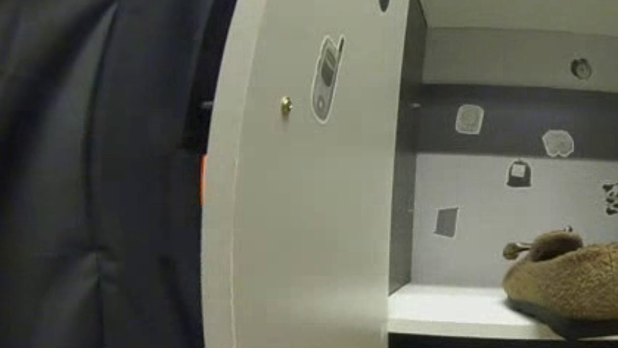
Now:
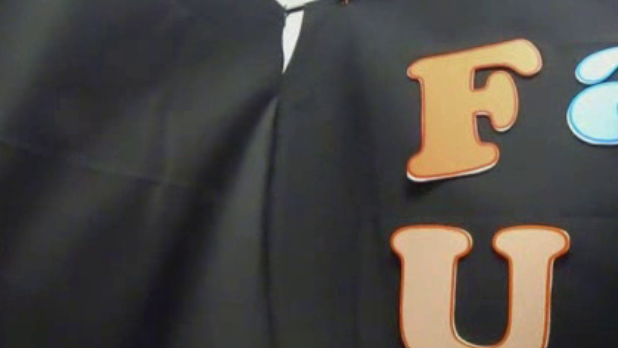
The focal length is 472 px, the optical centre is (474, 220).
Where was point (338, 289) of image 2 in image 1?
[148, 174]
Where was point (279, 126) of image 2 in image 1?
[114, 27]
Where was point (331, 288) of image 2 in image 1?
[142, 173]
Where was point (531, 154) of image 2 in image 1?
hidden
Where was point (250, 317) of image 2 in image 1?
[73, 201]
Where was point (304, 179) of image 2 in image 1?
[128, 75]
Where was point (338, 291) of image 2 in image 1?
[148, 176]
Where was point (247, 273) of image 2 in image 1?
[73, 160]
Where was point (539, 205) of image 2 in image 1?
hidden
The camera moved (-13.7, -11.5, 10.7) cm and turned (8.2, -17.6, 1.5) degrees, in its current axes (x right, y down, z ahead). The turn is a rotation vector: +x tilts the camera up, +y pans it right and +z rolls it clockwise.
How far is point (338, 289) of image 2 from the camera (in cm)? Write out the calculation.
Same point in image 1: (148, 174)
Lens distortion: too large to triangulate
Estimated depth ≈ 87.3 cm
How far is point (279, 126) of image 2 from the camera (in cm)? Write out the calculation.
Same point in image 1: (114, 27)
Lens distortion: too large to triangulate
Estimated depth ≈ 90.7 cm
